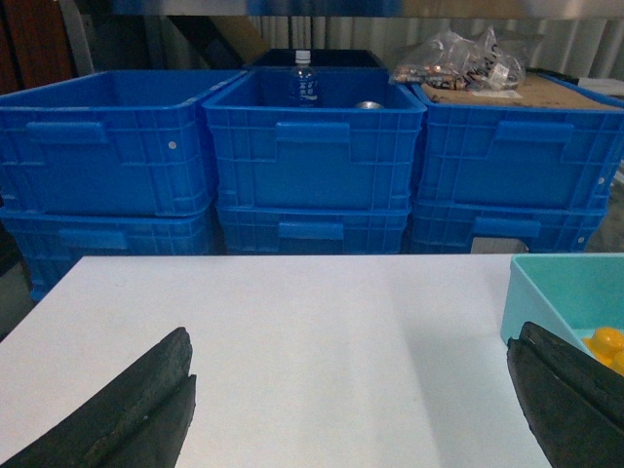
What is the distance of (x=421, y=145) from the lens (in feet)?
2.050

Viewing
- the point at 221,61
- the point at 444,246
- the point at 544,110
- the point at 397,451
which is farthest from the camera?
the point at 221,61

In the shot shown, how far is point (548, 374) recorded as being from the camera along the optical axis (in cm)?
8.4

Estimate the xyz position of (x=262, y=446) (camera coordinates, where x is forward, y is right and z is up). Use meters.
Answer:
(0.337, -0.050, -0.173)

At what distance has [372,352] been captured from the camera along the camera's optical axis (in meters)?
0.431

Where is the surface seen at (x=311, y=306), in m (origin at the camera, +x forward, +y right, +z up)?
(0.500, -0.012, -0.079)

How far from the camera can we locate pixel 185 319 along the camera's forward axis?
1.574ft

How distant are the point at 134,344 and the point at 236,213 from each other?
0.841 ft

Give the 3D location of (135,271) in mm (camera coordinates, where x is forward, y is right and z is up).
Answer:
(563, -266, -39)

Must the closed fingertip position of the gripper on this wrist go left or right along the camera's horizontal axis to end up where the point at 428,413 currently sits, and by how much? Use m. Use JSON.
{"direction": "right", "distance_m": 0.090}

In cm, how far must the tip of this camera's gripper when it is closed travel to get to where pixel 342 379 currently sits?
32.1

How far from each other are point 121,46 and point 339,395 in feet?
3.496

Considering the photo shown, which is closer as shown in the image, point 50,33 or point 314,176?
point 314,176

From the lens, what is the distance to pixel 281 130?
54.3 centimetres

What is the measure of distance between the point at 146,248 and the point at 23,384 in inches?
9.89

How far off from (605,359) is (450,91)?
524mm

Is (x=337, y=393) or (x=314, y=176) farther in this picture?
(x=314, y=176)

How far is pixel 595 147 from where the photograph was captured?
23.12 inches

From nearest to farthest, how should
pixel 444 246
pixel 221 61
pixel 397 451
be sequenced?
pixel 397 451, pixel 444 246, pixel 221 61

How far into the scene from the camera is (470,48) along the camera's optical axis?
2.481ft

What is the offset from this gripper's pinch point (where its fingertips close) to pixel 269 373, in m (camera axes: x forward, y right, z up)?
(0.306, -0.062, -0.111)

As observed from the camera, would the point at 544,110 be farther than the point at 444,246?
No

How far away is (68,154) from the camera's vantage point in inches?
21.21

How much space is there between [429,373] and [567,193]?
1.382 ft

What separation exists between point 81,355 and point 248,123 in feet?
1.163

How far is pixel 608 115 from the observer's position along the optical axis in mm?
563

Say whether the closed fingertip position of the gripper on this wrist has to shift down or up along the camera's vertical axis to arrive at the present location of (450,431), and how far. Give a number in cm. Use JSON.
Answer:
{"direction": "down", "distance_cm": 14.4}
